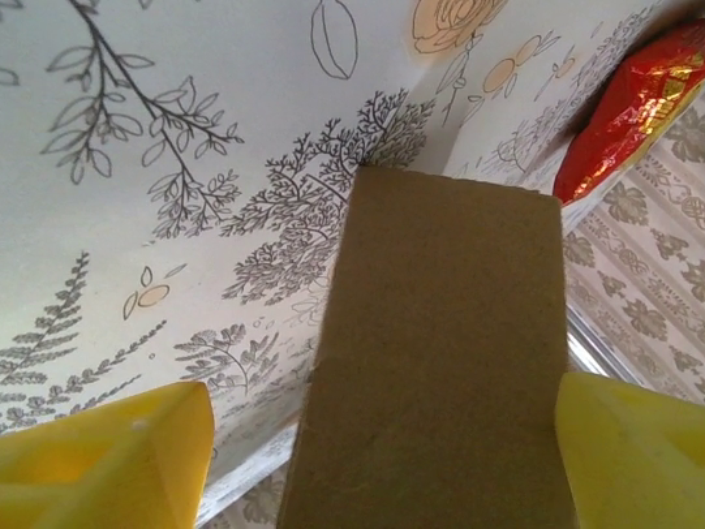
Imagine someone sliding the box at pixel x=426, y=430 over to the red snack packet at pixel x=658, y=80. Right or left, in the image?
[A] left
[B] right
B
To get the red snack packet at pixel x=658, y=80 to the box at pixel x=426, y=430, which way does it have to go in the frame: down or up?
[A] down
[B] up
A
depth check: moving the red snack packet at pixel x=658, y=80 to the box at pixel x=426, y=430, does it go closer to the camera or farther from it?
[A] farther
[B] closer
B
